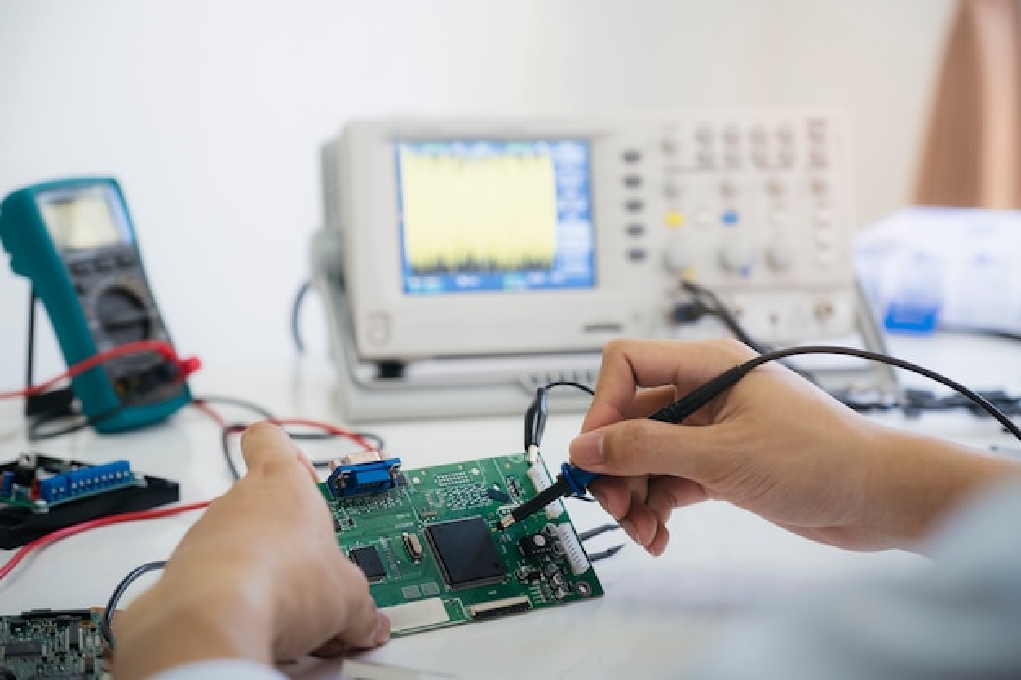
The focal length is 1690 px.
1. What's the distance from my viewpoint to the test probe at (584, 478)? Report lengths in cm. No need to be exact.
It's about 65 cm away.
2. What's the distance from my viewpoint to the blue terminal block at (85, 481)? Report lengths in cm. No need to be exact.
It's about 74 cm away.
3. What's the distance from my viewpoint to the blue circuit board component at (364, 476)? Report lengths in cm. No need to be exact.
It's about 66 cm away.
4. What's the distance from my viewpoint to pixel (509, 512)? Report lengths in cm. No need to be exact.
It's about 67 cm away.
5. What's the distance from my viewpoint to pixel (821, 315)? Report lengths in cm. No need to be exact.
It's about 100 cm away.
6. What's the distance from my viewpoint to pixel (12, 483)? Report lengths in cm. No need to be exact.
It's about 73 cm away.
